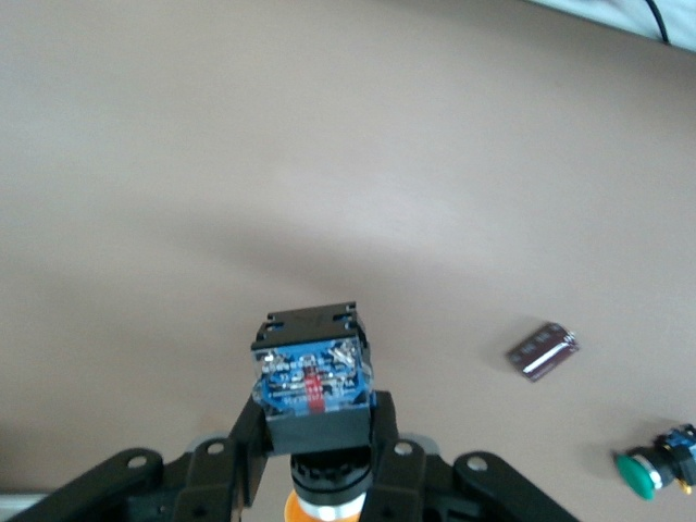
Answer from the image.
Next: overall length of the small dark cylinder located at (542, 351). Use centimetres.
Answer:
It measures roughly 6 centimetres.
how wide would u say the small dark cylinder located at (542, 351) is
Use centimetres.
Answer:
3 centimetres, roughly.
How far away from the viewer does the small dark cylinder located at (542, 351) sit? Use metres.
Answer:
Around 0.36 metres.
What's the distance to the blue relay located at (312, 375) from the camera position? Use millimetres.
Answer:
151 millimetres or so.
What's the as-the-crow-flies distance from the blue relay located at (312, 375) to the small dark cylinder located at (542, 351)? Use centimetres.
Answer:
They're about 28 centimetres apart.
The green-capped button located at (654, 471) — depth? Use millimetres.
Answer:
Around 363 millimetres.
